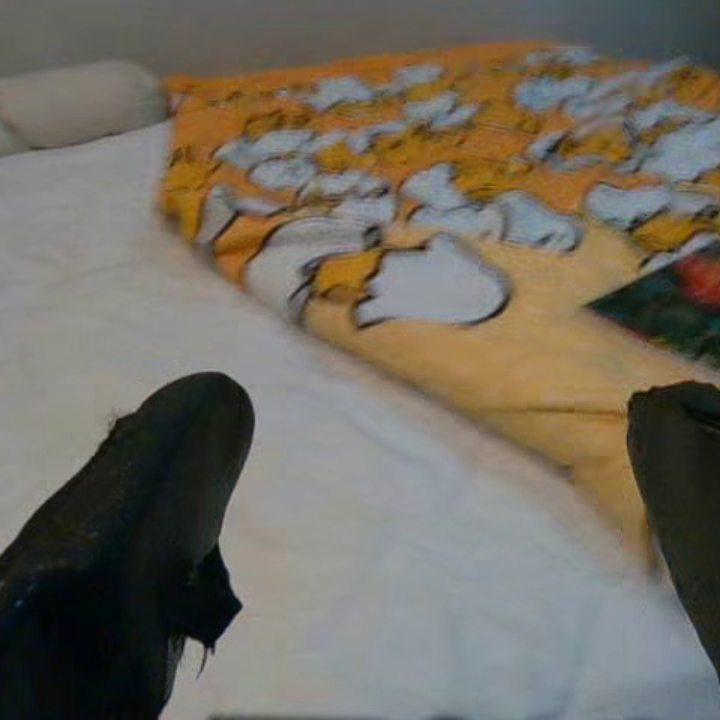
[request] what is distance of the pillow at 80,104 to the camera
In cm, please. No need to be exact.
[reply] 96 cm
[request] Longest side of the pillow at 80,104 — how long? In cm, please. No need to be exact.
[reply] 25 cm
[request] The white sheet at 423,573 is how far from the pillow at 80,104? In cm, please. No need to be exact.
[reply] 97 cm
